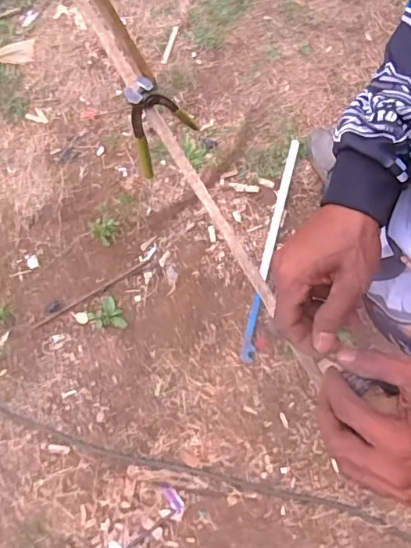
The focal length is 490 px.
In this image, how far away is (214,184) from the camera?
4.590 ft

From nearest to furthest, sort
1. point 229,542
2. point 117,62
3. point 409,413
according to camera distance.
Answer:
point 409,413
point 117,62
point 229,542

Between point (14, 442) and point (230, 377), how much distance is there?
1.793 ft

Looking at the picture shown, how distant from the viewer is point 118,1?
1547 mm

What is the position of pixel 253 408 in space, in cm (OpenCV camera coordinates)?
(13.3, 32.0, 134.3)

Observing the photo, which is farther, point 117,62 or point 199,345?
point 199,345

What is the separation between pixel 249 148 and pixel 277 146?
0.272 ft

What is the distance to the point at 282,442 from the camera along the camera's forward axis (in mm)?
1331

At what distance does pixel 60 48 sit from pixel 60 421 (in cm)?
108.2

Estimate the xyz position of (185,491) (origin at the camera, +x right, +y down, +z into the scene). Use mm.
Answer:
(-30, 502, 1368)

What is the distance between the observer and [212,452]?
4.478ft

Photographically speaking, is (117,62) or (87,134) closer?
(117,62)

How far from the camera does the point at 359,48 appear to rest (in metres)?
1.392

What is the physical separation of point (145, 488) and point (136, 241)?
1.956 feet

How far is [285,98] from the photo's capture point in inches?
54.98

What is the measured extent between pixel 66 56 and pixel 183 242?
73.0 centimetres

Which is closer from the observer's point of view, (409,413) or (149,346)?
(409,413)

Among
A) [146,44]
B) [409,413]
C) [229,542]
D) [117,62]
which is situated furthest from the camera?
[146,44]

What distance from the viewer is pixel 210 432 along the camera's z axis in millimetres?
1367

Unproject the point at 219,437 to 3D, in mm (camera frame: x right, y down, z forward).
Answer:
(49, 386, 1363)

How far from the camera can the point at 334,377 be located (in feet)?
1.303

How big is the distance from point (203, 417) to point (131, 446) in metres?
0.188

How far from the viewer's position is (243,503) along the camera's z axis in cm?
133.4
